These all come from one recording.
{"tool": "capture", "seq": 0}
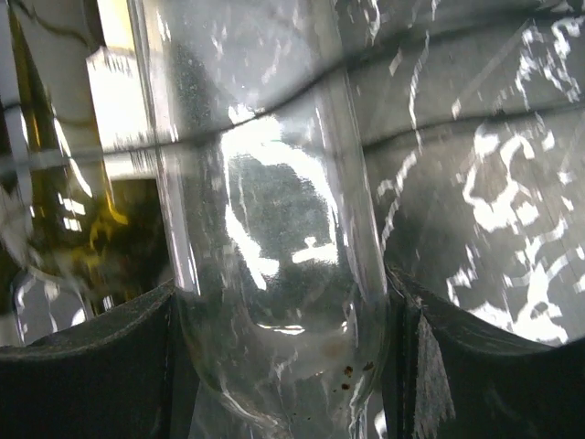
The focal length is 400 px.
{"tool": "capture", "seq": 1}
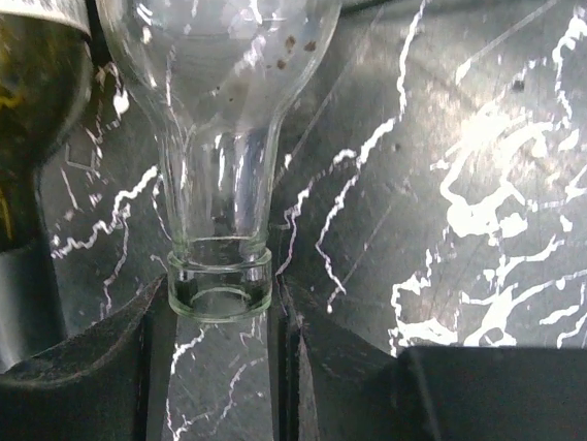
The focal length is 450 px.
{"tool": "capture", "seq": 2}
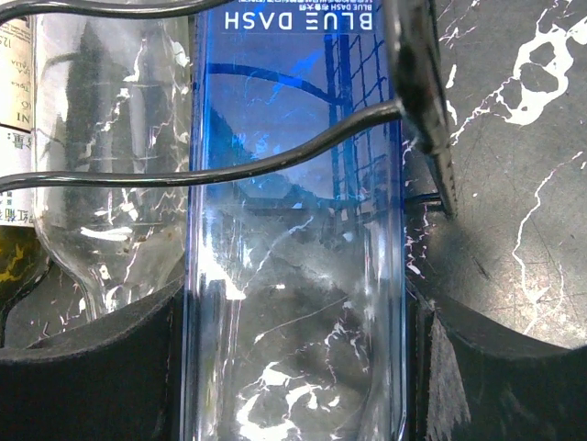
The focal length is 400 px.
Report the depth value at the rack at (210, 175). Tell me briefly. About 9.7 centimetres from the camera.
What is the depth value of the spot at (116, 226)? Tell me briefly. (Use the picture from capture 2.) It's 16.2 centimetres away.
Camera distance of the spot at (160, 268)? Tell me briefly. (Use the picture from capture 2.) Looks like 17.1 centimetres.
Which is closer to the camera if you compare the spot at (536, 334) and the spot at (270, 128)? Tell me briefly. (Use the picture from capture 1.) Going with the spot at (270, 128).
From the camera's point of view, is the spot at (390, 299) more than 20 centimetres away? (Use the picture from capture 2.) No.
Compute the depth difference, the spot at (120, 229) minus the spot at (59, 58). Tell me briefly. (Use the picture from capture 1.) The spot at (120, 229) is farther by 6.6 centimetres.
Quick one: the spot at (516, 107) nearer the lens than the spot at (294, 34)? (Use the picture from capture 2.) No.
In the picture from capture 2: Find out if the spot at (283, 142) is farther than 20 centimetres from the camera No.
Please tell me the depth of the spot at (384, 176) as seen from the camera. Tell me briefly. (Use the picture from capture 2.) It's about 10.8 centimetres away.
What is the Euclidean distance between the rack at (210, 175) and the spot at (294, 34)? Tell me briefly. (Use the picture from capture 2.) 4.8 centimetres or so.
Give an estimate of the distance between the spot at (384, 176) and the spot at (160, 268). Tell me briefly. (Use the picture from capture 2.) 10.7 centimetres
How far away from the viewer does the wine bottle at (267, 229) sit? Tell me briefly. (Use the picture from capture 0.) The depth is 11.2 centimetres.
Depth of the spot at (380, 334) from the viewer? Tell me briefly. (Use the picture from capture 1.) 17.4 centimetres, roughly.
